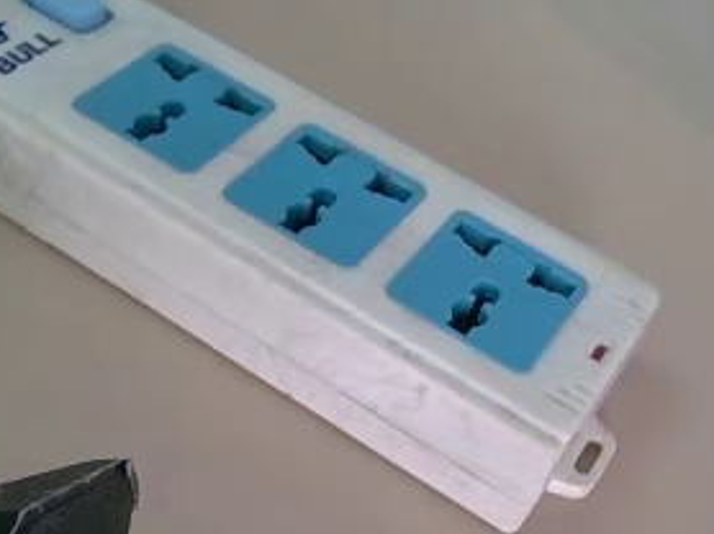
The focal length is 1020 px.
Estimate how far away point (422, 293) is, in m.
0.221
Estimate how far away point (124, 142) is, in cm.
23.0
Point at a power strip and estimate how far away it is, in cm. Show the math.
Position in the image: (278, 198)
Endpoints: (198, 338), (338, 110)
Size in the image = √((338 - 198)² + (338 - 110)²) = 268 px
Physical size ≈ 6.6 cm
Distance from the camera = focal length × physical size / size in the image = 1020 × 6.6 / 268 = 25.1 cm
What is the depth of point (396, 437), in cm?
22.7
